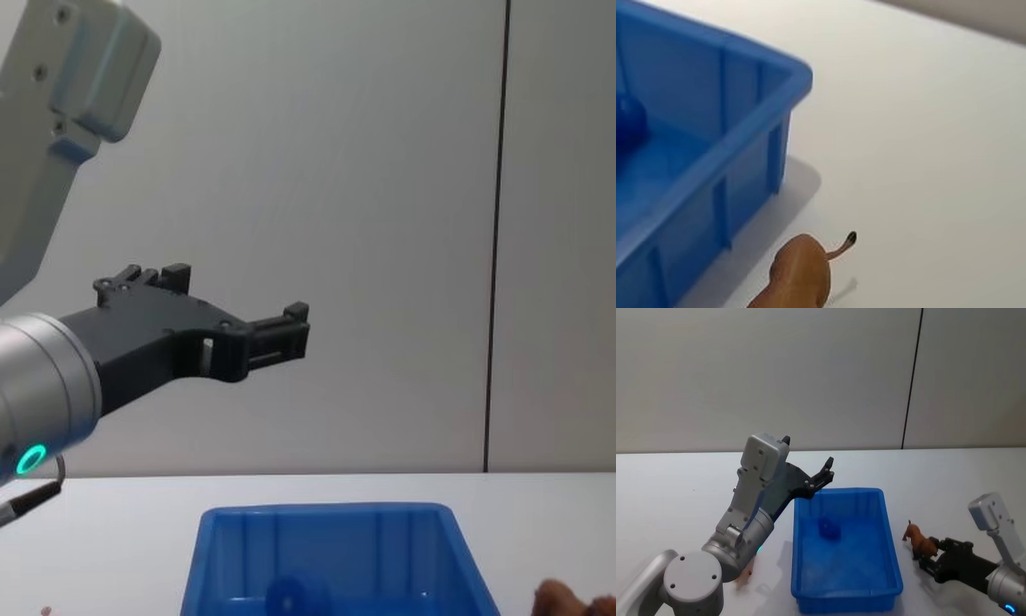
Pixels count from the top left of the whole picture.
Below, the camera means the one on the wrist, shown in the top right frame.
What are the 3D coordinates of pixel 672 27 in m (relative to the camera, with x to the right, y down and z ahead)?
(-0.079, -0.066, 0.285)

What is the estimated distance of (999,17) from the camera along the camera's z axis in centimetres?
45.8

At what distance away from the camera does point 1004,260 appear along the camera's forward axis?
0.929 ft

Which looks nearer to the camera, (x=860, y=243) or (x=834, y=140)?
(x=860, y=243)

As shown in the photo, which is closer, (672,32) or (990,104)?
(672,32)

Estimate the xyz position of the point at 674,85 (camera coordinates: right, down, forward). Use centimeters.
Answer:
(-8.5, -3.9, 30.8)

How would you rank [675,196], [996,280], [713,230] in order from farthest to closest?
[996,280], [713,230], [675,196]

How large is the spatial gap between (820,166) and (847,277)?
79mm

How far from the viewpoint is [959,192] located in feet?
1.043

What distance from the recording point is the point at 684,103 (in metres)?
0.313

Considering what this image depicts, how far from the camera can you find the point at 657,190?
0.290 meters

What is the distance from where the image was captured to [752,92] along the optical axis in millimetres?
284

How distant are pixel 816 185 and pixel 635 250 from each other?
0.484 feet

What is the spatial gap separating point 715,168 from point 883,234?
11.2 centimetres

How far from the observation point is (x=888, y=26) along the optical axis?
0.452 meters

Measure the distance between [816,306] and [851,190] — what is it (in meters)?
0.134

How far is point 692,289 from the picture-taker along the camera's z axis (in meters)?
0.246

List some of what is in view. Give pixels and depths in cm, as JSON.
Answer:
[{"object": "brown lion doll", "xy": [781, 302], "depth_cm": 17.3}]
